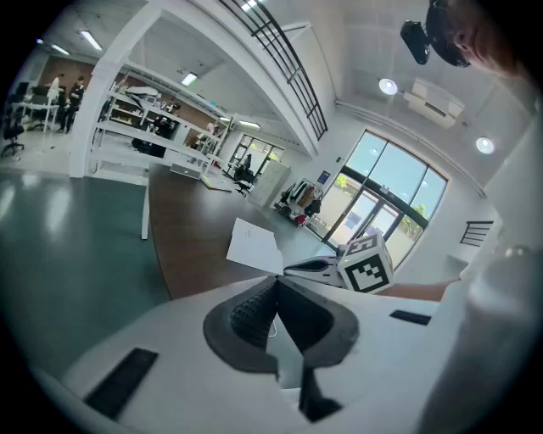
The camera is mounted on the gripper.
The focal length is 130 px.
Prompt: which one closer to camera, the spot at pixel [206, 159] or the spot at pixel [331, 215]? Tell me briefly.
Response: That's the spot at pixel [206, 159].

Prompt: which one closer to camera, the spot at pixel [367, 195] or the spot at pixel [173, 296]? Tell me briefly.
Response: That's the spot at pixel [173, 296].

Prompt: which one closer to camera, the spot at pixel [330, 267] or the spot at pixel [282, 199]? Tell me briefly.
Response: That's the spot at pixel [330, 267].

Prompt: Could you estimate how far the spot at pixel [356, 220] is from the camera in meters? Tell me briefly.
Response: The camera is 3.93 metres from the spot at pixel [356, 220].

